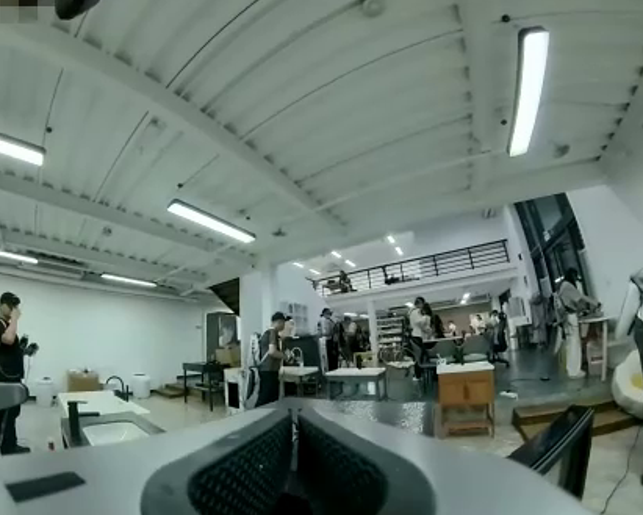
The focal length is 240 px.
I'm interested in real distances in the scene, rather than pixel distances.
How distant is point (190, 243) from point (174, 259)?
118.4 cm

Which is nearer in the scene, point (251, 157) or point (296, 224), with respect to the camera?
point (251, 157)

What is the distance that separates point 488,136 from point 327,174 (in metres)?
1.664

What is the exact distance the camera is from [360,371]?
2729 millimetres

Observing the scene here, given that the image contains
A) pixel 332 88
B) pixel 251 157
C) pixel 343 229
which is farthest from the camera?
pixel 343 229

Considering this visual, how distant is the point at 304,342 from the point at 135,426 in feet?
9.606

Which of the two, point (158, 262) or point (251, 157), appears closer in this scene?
point (251, 157)

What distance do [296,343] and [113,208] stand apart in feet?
10.718

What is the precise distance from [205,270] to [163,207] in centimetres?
213.6

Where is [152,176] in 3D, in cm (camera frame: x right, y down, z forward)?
(-171.7, -90.2, 208.0)

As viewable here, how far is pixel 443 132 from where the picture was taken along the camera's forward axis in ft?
6.680

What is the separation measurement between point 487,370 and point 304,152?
284.2 cm

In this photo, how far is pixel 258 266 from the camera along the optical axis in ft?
13.723

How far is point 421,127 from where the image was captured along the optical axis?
6.534 ft

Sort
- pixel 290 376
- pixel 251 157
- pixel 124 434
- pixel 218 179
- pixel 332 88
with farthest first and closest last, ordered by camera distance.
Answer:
1. pixel 290 376
2. pixel 218 179
3. pixel 251 157
4. pixel 332 88
5. pixel 124 434

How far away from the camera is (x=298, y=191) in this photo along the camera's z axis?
2584 mm

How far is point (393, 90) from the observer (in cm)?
163.5

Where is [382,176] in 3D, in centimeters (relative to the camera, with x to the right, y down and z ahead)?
(69.0, -92.5, 263.3)

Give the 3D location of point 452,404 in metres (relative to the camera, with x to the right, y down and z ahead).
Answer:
(1.473, 1.539, 2.099)

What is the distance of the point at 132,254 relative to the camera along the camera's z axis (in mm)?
3616

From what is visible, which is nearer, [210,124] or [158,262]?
[210,124]

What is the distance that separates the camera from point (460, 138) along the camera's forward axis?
6.882 ft

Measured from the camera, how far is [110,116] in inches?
53.20
